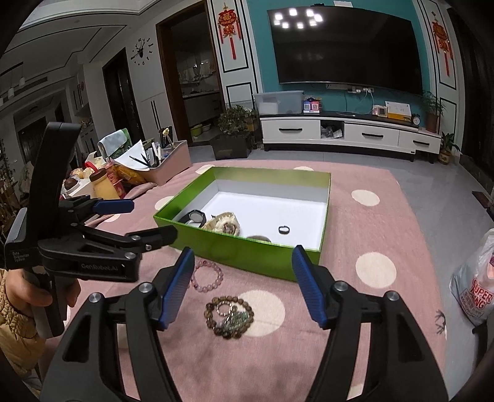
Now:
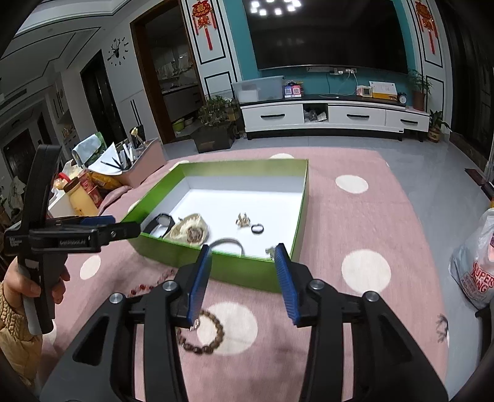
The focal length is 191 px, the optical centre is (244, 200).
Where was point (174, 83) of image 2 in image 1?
[195, 88]
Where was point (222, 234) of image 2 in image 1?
[252, 232]
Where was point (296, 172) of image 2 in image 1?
[319, 183]
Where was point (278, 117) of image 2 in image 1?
[295, 132]
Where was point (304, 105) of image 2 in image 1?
[321, 121]
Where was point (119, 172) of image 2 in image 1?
[147, 168]
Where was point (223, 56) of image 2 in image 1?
[246, 66]
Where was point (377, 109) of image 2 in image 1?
[391, 129]
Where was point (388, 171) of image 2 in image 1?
[397, 188]
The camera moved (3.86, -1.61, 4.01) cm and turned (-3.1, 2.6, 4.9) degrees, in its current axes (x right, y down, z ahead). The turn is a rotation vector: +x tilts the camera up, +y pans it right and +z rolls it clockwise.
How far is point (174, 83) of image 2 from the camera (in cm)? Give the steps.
Same point in image 1: (195, 88)
Lens distortion: too large to triangulate
Depth ≈ 341.1 cm
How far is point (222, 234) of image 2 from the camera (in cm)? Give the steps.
Same point in image 1: (252, 232)
Lens distortion: small
Corrected for the turn = (252, 232) rotated by (3.1, -2.6, -4.9) degrees = (246, 221)
Parallax in x = 246 - 222 = 24 px
Pixels from centre = 246 - 244 = 2 px
Depth = (focal length * move right - pixels from centre * move ahead) / parallax = (191 * 3.86 - 2 * 4.01) / 24 = (737.26 - 8.02) / 24 = 729.24 / 24 = 30.4 cm
